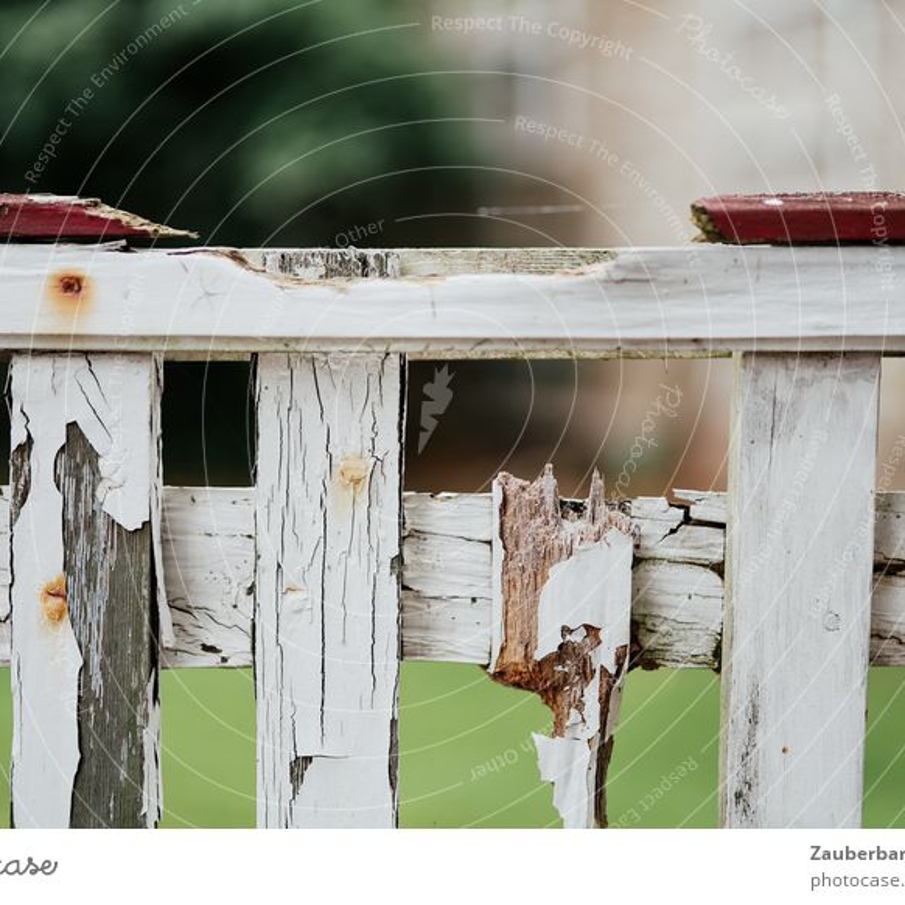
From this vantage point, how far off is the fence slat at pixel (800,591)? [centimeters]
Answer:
approximately 100.0 centimeters
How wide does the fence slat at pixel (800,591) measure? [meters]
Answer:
approximately 0.081 meters
